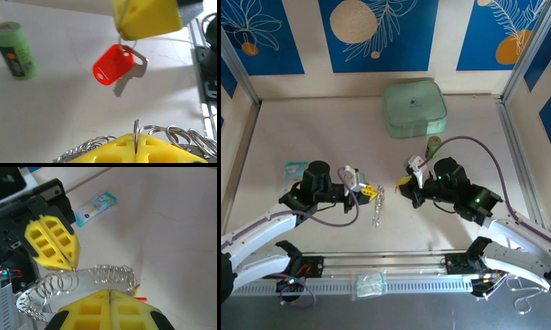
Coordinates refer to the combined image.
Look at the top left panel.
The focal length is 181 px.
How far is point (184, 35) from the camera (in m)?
0.572
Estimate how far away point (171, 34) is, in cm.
56.9
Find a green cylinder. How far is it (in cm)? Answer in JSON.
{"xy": [13, 49], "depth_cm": 32.3}
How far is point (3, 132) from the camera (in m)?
0.287
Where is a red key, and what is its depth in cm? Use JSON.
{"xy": [113, 65], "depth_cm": 12.8}
